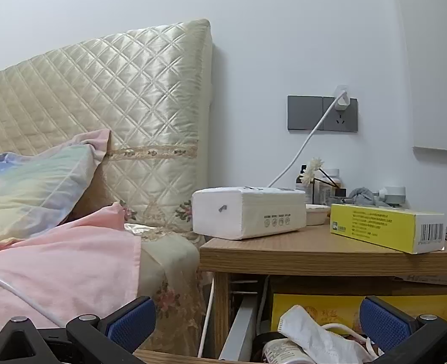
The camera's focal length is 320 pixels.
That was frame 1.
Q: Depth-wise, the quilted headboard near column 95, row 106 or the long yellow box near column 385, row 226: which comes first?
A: The long yellow box.
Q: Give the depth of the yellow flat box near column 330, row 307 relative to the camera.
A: Approximately 31 cm.
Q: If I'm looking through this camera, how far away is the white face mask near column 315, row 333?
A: Approximately 28 cm.
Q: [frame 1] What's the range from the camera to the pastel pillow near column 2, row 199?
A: Approximately 44 cm.
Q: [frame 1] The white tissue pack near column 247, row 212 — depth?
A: Approximately 34 cm.
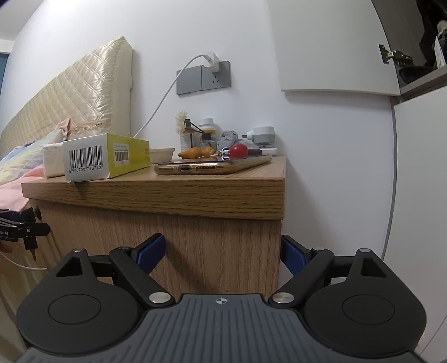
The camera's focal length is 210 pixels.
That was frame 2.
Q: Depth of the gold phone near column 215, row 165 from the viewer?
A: Approximately 14 cm.
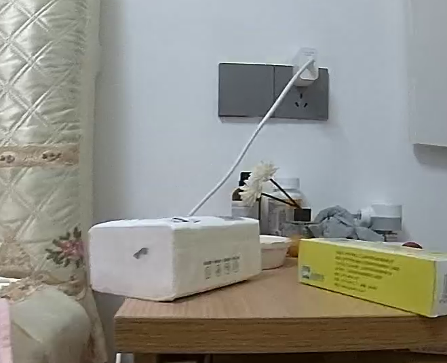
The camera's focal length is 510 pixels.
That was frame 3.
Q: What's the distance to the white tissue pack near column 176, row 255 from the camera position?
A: Approximately 35 cm.
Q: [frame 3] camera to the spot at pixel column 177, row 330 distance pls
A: Approximately 31 cm.
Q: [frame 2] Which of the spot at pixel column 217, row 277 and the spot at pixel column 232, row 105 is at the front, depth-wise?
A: The spot at pixel column 217, row 277.
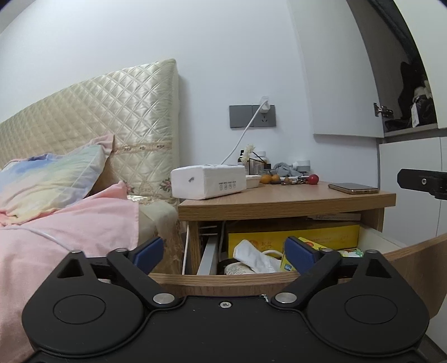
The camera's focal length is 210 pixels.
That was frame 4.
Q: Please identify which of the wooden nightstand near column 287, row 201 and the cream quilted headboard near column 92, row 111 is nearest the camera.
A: The wooden nightstand.
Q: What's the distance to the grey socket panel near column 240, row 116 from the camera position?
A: Approximately 72 cm.
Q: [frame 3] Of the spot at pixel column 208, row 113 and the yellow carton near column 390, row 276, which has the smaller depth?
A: The yellow carton near column 390, row 276.
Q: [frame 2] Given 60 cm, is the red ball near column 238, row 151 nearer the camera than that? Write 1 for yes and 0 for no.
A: 1
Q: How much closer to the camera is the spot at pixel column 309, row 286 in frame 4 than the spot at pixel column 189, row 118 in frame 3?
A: 70 cm.
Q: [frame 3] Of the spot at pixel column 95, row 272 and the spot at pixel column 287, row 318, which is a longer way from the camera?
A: The spot at pixel column 95, row 272.
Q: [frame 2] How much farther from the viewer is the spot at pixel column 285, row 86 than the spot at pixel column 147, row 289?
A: Approximately 42 cm.
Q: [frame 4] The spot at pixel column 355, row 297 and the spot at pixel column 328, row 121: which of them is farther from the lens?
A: The spot at pixel column 328, row 121.
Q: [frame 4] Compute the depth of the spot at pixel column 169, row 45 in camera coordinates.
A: Approximately 69 cm.
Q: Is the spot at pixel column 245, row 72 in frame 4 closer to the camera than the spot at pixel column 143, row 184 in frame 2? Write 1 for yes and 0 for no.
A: 0
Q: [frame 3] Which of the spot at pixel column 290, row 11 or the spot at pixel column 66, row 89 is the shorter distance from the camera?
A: The spot at pixel column 66, row 89.
